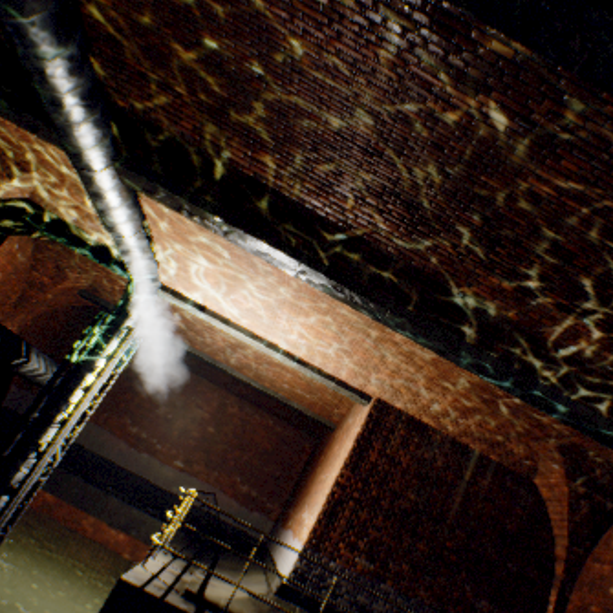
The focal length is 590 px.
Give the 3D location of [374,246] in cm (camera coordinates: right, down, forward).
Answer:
(81, -70, 666)

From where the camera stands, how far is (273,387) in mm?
16700

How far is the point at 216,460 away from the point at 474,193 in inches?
691

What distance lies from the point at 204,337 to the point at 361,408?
17.3 ft

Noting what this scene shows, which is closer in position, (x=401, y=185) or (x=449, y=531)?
(x=401, y=185)

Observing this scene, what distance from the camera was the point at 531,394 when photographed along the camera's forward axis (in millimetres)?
7274

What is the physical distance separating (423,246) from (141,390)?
55.8ft

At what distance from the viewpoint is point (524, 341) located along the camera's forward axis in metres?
6.71

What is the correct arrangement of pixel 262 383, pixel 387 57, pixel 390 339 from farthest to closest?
pixel 262 383
pixel 390 339
pixel 387 57

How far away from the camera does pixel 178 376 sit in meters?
21.6

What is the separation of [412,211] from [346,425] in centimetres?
917

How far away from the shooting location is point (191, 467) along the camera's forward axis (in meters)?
20.8

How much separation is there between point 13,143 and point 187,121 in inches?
210

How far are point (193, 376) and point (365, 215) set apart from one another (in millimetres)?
16409

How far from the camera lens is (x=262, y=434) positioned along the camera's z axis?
21.3 meters

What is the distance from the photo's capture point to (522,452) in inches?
433

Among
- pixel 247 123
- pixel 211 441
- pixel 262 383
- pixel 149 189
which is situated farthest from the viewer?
pixel 211 441

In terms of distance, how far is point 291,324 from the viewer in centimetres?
1122

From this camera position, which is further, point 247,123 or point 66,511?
point 66,511

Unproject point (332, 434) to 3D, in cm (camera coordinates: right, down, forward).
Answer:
(82, 362, 1680)

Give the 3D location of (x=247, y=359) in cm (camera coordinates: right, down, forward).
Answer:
(-147, 140, 1605)

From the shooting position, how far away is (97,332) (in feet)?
39.3

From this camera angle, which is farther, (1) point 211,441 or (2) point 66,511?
(1) point 211,441
